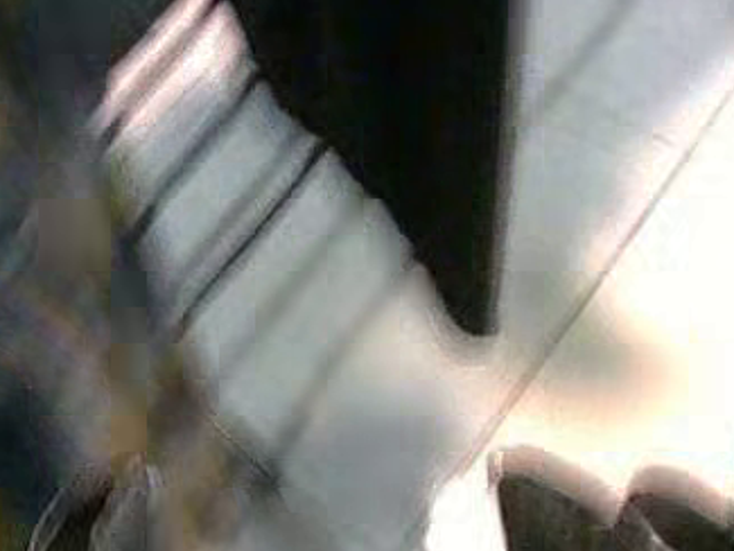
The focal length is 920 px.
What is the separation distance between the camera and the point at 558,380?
926mm

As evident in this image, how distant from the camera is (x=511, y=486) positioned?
111mm

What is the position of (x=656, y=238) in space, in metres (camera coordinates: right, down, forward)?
(0.295, -0.035, 0.990)

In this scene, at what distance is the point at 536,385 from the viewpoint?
3.032ft

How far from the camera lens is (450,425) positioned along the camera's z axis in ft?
2.959

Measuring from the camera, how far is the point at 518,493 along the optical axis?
112mm

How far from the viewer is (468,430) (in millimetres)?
900

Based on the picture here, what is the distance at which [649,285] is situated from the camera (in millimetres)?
965

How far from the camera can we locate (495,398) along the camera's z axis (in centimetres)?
91.7

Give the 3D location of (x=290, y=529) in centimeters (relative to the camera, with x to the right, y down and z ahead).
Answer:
(-7.2, 24.1, 84.8)

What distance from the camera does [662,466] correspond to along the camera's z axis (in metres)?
0.863

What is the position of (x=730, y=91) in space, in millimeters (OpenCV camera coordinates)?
(394, -197, 1077)
